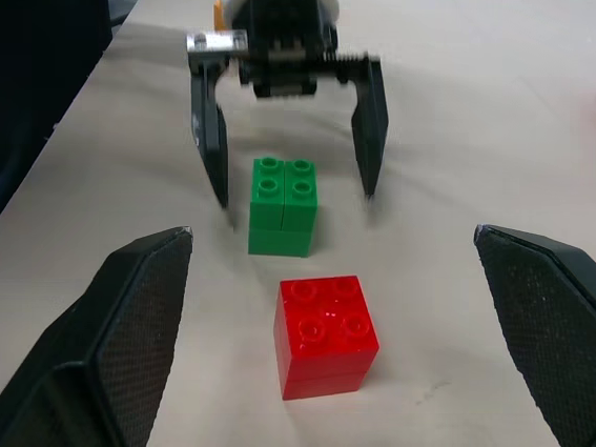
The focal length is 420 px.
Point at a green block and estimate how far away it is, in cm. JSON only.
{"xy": [299, 216], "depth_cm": 19.6}
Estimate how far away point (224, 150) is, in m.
0.215
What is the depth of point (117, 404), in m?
0.062
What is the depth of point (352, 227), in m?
0.230
